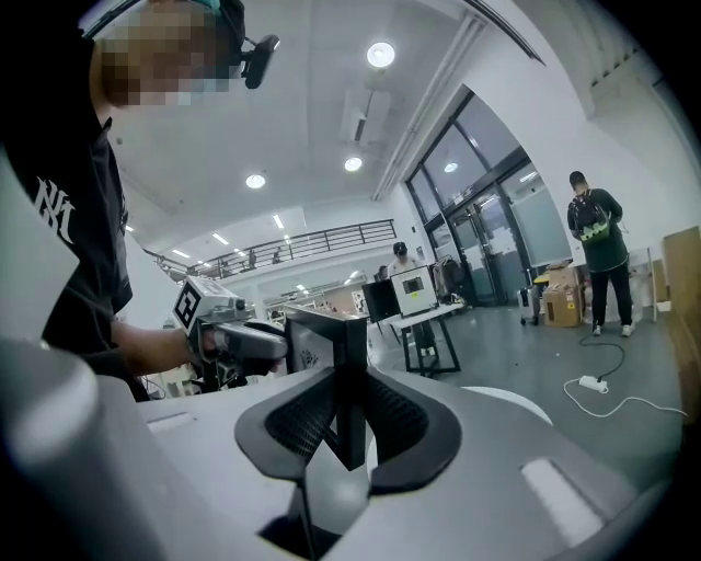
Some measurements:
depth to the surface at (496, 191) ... 2.53 metres.
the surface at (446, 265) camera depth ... 3.98 metres.
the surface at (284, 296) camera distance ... 5.55 metres.
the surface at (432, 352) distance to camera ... 2.23 metres.
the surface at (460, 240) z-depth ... 3.91 metres.
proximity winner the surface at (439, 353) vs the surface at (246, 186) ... The surface at (439, 353).
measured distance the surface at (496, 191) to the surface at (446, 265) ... 2.14 metres.
